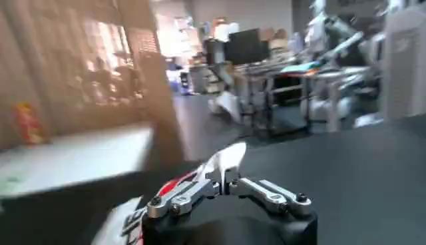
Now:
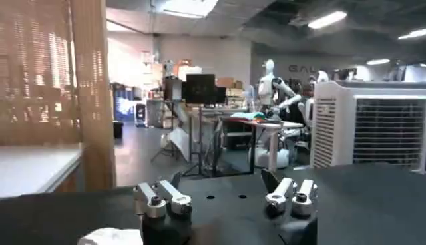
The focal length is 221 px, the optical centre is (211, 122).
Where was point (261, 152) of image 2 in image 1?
[317, 104]
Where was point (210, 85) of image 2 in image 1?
[254, 41]
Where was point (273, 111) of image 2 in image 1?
[328, 58]
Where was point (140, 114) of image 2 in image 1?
[185, 83]
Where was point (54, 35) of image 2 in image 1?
[106, 23]
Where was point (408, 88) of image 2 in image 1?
out of view
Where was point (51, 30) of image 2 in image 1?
[103, 19]
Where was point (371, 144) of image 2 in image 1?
out of view
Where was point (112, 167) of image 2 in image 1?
[180, 139]
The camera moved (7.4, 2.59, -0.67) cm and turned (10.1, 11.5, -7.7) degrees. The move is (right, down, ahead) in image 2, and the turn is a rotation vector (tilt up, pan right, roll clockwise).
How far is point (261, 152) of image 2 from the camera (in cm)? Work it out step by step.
In image 1: (317, 104)
Lens distortion: small
Without the rotation = (317, 104) rotated by (-10.1, -11.5, 7.7) degrees = (266, 154)
Disparity in x = 266 − 261 = 5 px, too small to triangulate
Depth ≈ 316.2 cm
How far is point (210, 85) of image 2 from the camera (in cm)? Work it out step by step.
In image 1: (254, 41)
Lens distortion: small
Without the rotation = (254, 41) rotated by (-10.1, -11.5, 7.7) degrees = (215, 87)
Disparity in x = 215 − 210 = 5 px, too small to triangulate
Depth ≈ 250.7 cm
